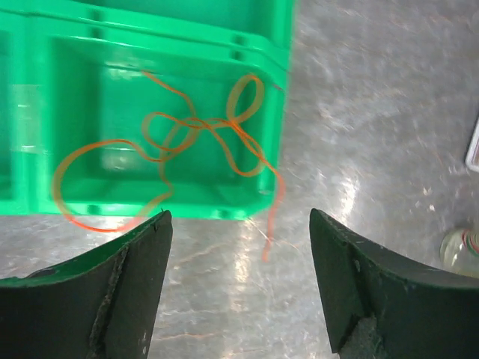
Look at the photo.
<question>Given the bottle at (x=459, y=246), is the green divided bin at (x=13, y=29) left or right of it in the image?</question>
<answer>left</answer>
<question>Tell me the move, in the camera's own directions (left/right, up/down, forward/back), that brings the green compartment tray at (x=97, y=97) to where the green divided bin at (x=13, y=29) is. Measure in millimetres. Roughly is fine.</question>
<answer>7 mm left / 16 mm up / 83 mm back</answer>
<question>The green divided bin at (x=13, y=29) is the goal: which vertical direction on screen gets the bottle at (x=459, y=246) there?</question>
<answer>up</answer>
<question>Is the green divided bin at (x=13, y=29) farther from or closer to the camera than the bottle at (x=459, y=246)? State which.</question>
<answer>closer</answer>
